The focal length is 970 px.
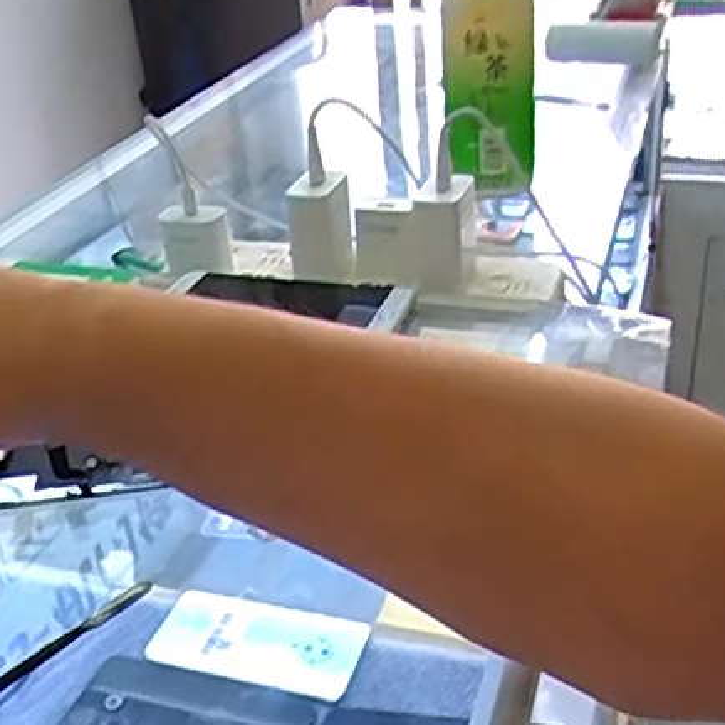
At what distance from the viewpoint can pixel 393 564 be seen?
29.8 centimetres

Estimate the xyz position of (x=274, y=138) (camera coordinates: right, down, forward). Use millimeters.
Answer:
(-252, -641, 2797)

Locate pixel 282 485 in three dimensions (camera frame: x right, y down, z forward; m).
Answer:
(-0.023, 0.036, 0.284)

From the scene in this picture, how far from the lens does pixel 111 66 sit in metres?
2.331

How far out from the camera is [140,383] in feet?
0.865

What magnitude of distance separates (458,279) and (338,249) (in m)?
0.077

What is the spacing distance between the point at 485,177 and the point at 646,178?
61.8 cm

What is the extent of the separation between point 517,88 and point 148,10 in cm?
182.3

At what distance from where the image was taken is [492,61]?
2.372 ft

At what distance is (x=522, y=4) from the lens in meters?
0.696

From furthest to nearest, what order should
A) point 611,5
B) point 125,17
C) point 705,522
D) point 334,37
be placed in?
1. point 334,37
2. point 125,17
3. point 611,5
4. point 705,522

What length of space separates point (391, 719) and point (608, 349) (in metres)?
0.286

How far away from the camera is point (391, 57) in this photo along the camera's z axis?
2.575 metres

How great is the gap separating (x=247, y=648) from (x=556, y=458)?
1.479 feet

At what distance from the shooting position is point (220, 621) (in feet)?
2.307

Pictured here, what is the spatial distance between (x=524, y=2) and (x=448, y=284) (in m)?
0.249

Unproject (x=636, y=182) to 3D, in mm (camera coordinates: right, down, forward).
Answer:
(382, -251, 1355)

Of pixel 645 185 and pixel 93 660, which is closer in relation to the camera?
pixel 93 660

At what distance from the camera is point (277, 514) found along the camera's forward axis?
0.966ft

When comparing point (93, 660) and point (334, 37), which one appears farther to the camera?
point (334, 37)

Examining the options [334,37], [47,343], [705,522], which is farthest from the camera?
[334,37]

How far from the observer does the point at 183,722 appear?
658 mm
